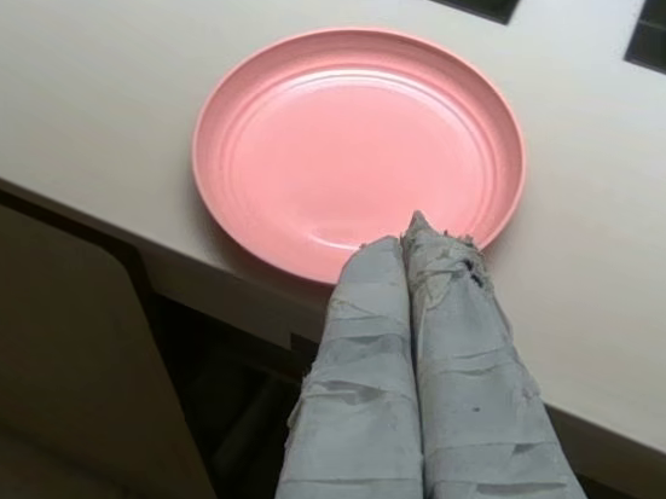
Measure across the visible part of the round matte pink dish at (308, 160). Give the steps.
Physical span ≈ 19.2 cm
Opposite edges: (198, 187), (510, 111)
Span in pixels = √((510 - 198)² + (187 - 111)²) = 321 px
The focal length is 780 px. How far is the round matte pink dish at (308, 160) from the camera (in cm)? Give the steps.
Distance from the camera = focal length · physical span / span in pixels = 780 · 19.2 / 321 = 46.7 cm
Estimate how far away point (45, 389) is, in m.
0.865
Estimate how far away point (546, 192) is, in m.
0.470
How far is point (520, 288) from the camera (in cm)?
43.7
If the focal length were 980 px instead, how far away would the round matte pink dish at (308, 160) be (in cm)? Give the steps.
Distance from the camera = focal length · physical span / span in pixels = 980 · 19.2 / 321 = 58.6 cm
